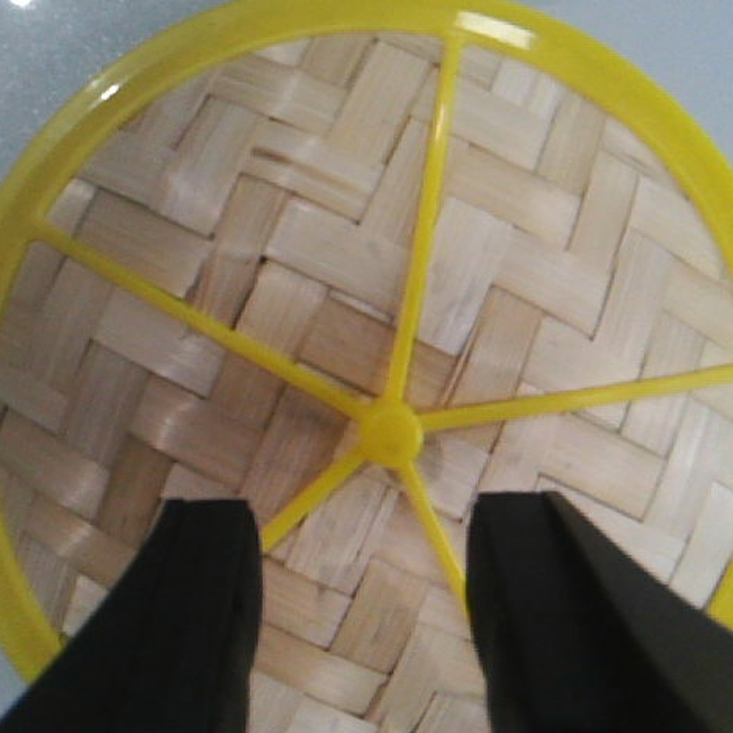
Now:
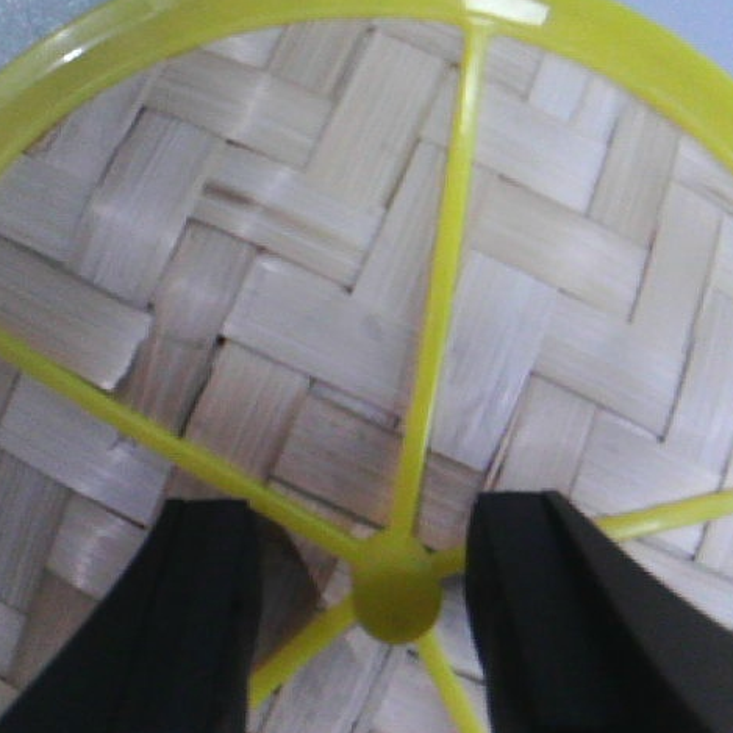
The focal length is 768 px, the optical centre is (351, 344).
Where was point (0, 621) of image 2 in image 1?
[92, 478]
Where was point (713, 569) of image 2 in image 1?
[635, 442]
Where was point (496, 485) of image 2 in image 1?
[465, 369]
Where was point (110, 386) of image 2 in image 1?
[181, 294]
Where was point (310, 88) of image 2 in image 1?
[329, 80]
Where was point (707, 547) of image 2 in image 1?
[629, 423]
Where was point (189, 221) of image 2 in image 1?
[241, 174]
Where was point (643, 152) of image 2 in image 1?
[577, 129]
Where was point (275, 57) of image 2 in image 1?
[303, 58]
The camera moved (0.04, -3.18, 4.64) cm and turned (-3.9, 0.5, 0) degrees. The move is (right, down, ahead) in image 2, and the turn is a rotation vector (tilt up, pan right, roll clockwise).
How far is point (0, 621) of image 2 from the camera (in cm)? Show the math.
Match in image 1: (92, 478)
Lens distortion: small
Corrected for the turn = (92, 478) rotated by (3.9, -0.5, 0) degrees = (87, 425)
Disparity in y = 425 − 621 = -196 px
Pixels from centre = 425 − 344 = 81 px
Depth = (focal length × move down − pixels from centre × move ahead) ÷ disparity = (768 × (-3.18) − 81 × 4.64) ÷ (-196) = (-2442.24 − 375.84) ÷ (-196) = -2818.08 ÷ (-196) = 14.4 cm
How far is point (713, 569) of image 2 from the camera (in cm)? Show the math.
Match in image 1: (635, 442)
Lens distortion: small
Corrected for the turn = (635, 442) rotated by (3.9, -0.5, 0) degrees = (626, 389)
Disparity in y = 389 − 569 = -180 px
Pixels from centre = 389 − 344 = 45 px
Depth = (focal length × move down − pixels from centre × move ahead) ÷ disparity = (768 × (-3.18) − 45 × 4.64) ÷ (-180) = (-2442.24 − 208.8) ÷ (-180) = -2651.04 ÷ (-180) = 14.7 cm
